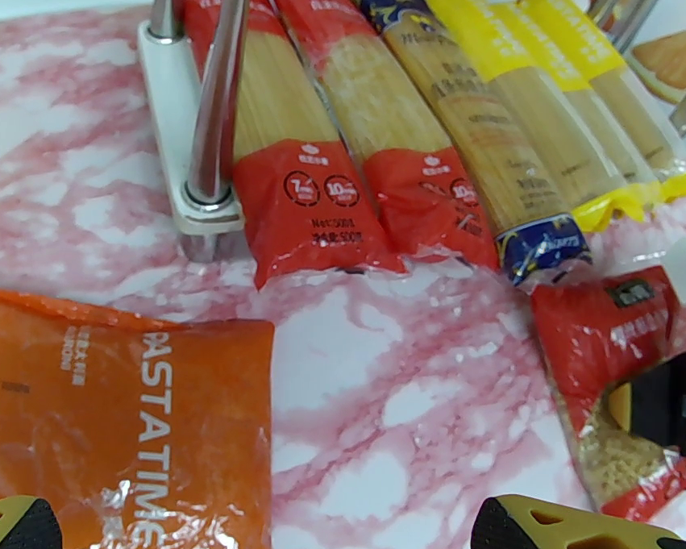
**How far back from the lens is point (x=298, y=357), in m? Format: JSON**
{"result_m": 0.342}

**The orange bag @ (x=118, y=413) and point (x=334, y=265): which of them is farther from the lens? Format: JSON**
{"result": "point (x=334, y=265)"}

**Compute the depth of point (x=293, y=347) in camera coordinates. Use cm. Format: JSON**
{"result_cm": 34.5}

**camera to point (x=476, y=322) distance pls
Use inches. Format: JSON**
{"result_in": 15.7}

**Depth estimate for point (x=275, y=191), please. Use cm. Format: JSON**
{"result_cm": 27.1}

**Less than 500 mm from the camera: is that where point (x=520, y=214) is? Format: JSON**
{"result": true}

